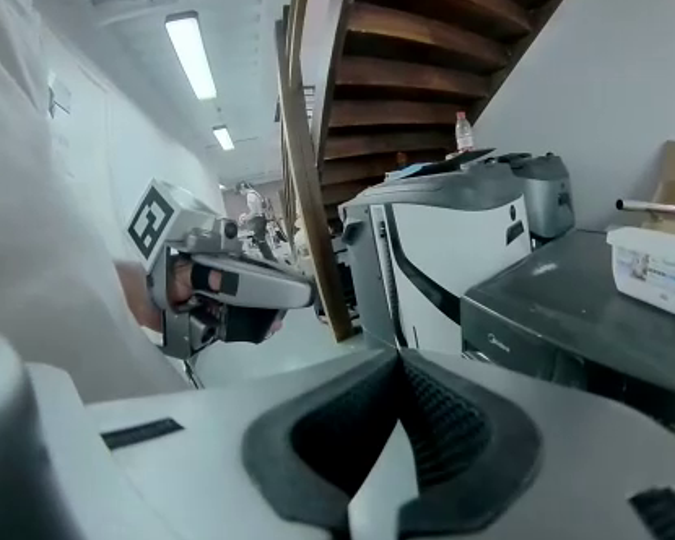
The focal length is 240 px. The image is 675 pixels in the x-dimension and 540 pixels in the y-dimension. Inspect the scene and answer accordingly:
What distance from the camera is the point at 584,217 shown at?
3.272 feet

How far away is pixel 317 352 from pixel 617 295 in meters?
1.849

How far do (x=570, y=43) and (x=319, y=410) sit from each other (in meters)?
1.926

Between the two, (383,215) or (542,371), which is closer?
(542,371)

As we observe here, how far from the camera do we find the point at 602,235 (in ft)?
1.396

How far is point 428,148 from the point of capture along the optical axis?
176.8 cm

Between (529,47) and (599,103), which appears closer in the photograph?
(599,103)

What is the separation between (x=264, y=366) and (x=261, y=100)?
3178 millimetres

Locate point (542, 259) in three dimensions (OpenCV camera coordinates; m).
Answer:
(0.457, -0.011, 0.433)

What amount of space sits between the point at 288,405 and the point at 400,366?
1.99 inches

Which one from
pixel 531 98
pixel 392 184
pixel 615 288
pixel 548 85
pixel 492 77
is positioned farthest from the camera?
pixel 492 77

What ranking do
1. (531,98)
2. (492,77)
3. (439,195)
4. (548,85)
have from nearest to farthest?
(439,195) → (548,85) → (531,98) → (492,77)

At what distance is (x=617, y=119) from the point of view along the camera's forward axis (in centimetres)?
61.4

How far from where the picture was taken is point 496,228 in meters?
0.595

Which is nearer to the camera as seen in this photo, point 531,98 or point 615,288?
point 615,288

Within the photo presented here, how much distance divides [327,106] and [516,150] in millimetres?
1297

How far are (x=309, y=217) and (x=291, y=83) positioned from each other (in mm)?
903

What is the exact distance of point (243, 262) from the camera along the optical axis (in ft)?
0.728

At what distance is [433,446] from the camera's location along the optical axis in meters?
0.085

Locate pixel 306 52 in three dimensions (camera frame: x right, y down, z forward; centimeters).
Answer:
(-28.0, -134.8, 125.0)

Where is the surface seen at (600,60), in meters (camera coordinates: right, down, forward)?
(1.359, -1.128, 0.535)

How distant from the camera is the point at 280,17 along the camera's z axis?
4.062 feet

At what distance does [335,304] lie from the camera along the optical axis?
6.155 ft
